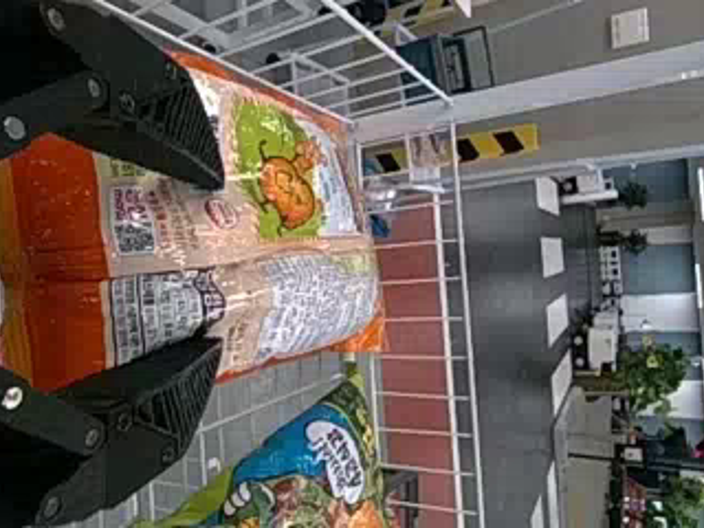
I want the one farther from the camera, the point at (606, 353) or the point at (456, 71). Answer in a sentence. Seen from the camera, of the point at (606, 353) and the point at (456, 71) the further one is the point at (606, 353).
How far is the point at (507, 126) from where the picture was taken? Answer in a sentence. The camera is separated from the point at (507, 126) by 190 centimetres.
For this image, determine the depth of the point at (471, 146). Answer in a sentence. The distance from the camera to the point at (471, 146) is 202 centimetres.
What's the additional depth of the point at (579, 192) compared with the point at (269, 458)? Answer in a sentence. The depth offset of the point at (579, 192) relative to the point at (269, 458) is 801 centimetres.
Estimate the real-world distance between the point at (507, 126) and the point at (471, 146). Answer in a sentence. The segment joining the point at (507, 126) and the point at (471, 146) has a length of 18 centimetres.
